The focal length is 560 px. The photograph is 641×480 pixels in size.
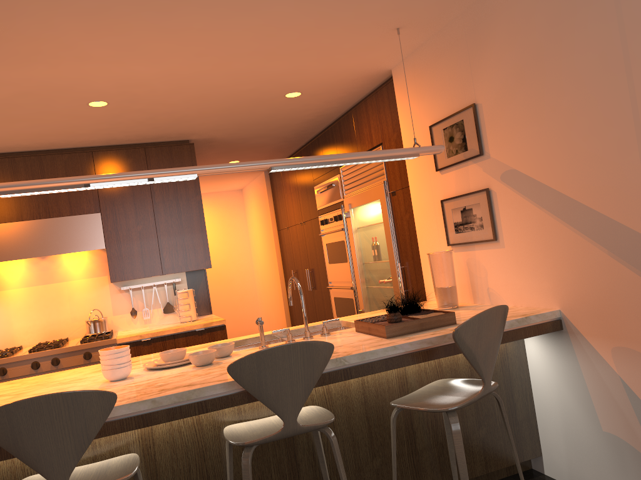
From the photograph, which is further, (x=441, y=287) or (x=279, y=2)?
(x=441, y=287)

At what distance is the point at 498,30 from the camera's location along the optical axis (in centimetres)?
288

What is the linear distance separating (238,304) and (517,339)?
6821 mm

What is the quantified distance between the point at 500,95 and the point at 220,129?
2755 mm

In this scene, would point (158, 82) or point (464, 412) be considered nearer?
point (464, 412)

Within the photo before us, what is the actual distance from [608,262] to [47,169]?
4.34 m

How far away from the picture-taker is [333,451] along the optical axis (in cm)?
223

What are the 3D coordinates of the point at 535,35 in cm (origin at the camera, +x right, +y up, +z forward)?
(102, 97, 264)

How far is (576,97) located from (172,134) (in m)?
3.46

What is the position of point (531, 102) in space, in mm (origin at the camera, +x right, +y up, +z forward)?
(1033, 674, 2724)

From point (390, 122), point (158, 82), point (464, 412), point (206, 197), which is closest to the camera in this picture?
point (464, 412)

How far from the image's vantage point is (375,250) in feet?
15.6

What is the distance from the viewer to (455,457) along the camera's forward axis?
8.81 feet

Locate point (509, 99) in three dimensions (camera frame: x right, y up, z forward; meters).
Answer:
(0.97, 0.73, 2.87)

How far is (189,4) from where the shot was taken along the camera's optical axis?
2572 mm

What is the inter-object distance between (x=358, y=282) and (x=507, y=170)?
2377mm

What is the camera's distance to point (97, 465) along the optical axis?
7.10 ft

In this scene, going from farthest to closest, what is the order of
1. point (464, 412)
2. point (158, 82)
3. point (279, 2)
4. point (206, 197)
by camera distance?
point (206, 197)
point (158, 82)
point (464, 412)
point (279, 2)

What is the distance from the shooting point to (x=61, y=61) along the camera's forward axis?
2.99 metres

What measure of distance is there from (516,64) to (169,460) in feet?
8.14

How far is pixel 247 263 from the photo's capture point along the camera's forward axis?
913 cm

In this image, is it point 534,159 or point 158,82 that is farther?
point 158,82

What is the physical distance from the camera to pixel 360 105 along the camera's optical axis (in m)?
4.63
